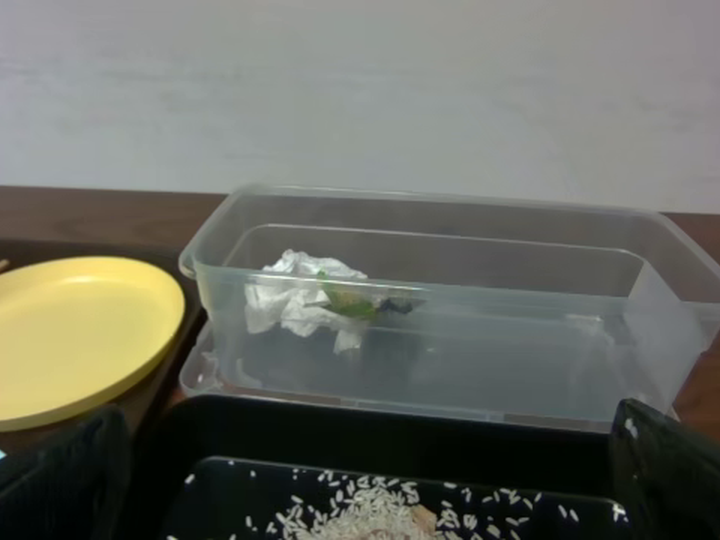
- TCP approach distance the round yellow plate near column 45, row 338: 233 mm.
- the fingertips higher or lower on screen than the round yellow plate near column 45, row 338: Lower.
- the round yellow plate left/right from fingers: Left: 236 mm.
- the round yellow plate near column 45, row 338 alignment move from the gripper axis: Left: 236 mm, down: 126 mm.
